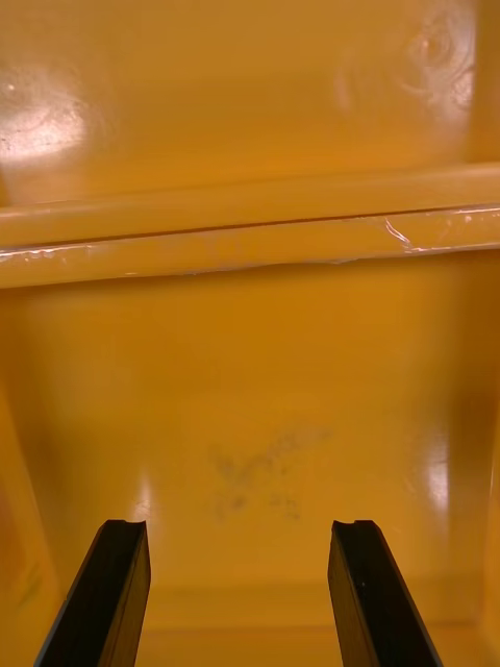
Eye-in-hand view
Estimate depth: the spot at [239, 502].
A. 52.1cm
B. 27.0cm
B. 27.0cm
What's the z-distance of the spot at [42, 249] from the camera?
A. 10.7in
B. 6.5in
B. 6.5in
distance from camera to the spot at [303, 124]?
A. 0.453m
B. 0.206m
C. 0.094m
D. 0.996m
B. 0.206m
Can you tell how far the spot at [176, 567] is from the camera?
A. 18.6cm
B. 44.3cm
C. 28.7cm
C. 28.7cm
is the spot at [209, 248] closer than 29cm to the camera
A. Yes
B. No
A. Yes
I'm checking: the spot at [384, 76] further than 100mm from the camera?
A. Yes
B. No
A. Yes
